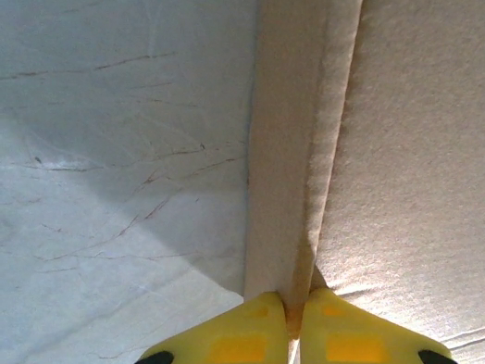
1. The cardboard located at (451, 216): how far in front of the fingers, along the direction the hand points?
1.3 centimeters.
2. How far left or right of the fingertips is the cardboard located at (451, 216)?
Right: 4.1 centimeters.
